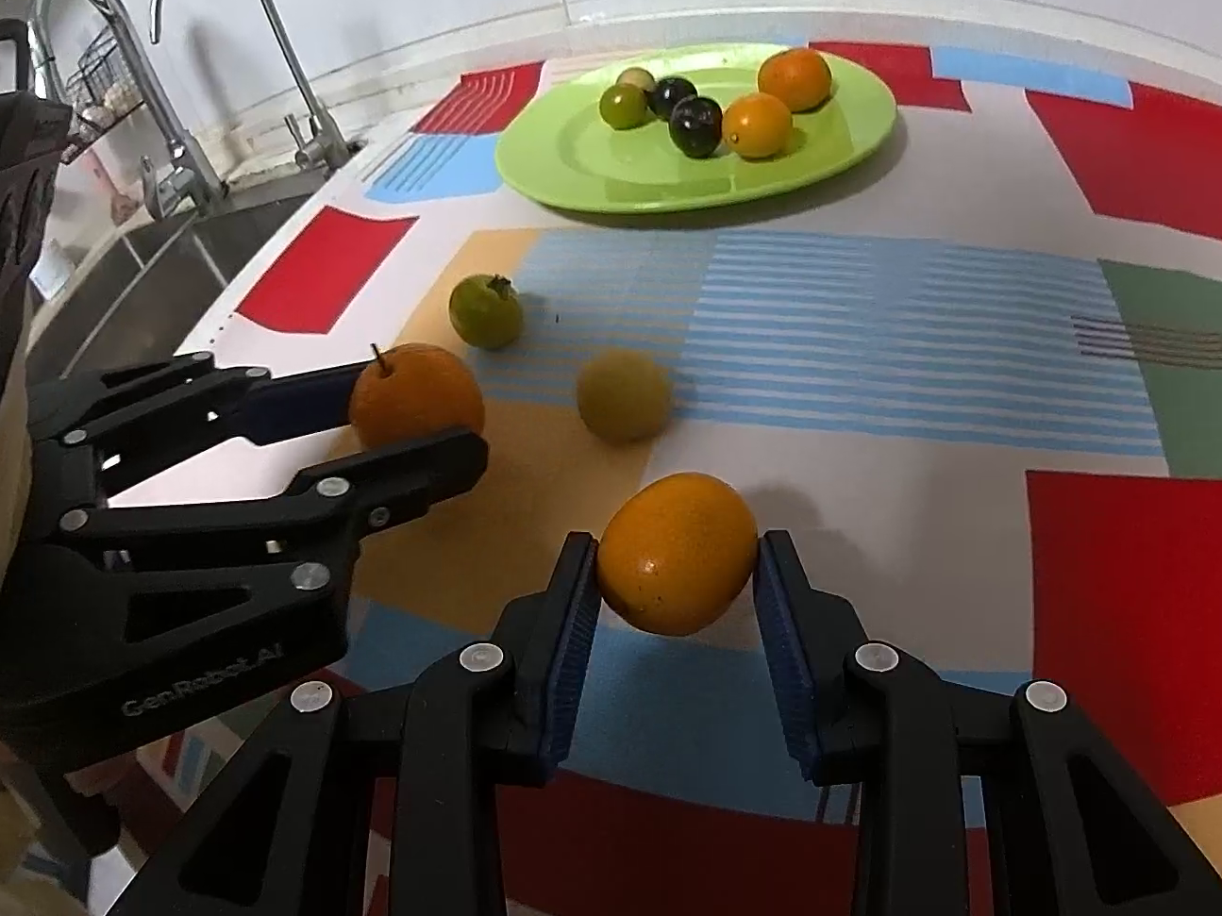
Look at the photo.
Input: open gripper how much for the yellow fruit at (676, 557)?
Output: 2.9 centimetres
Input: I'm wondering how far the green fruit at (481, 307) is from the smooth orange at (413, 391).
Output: 6.9 centimetres
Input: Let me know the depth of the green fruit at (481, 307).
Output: 19.7 centimetres
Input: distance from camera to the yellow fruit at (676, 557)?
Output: 10.4 centimetres
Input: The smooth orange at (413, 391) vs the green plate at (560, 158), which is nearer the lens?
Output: the smooth orange
